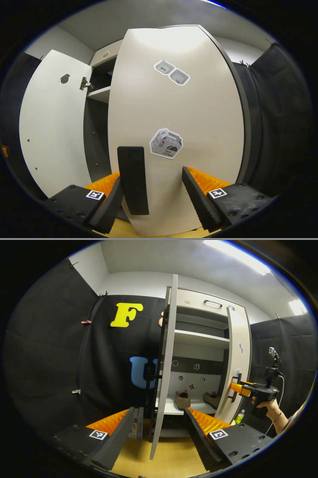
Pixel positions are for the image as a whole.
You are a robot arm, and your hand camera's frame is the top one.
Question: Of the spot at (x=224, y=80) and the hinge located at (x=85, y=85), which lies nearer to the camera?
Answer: the spot at (x=224, y=80)

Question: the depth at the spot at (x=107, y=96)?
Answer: approximately 38.0 cm

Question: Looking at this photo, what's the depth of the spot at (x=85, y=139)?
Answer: approximately 33.2 cm

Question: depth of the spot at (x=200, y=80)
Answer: approximately 18.2 cm

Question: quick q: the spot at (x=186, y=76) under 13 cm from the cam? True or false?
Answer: false

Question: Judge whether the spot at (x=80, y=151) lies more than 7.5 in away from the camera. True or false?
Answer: true

